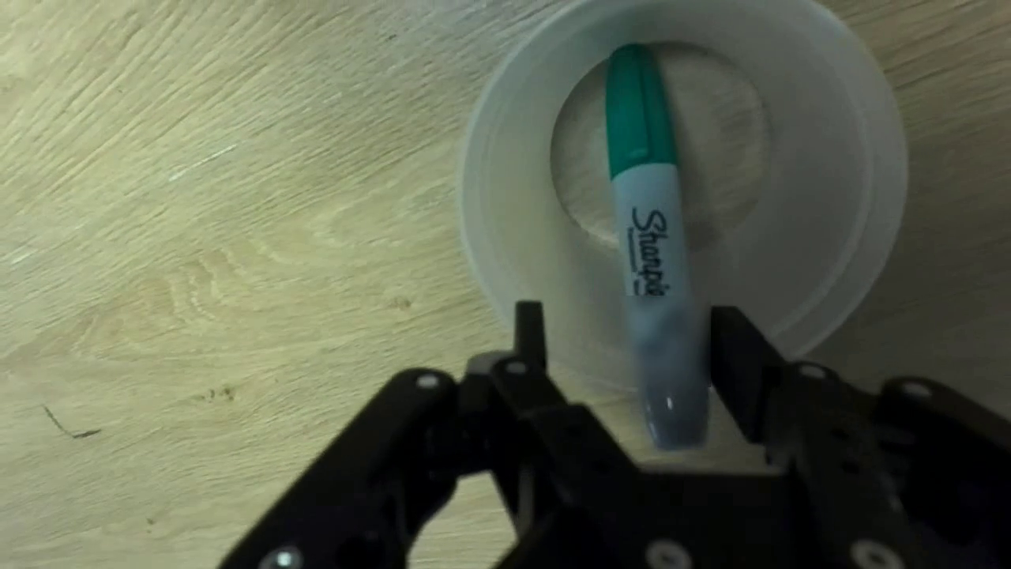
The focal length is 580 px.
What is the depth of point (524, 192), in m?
0.225
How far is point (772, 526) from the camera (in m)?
0.084
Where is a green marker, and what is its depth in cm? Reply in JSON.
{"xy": [647, 205], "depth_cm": 18.1}
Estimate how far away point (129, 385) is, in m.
0.334
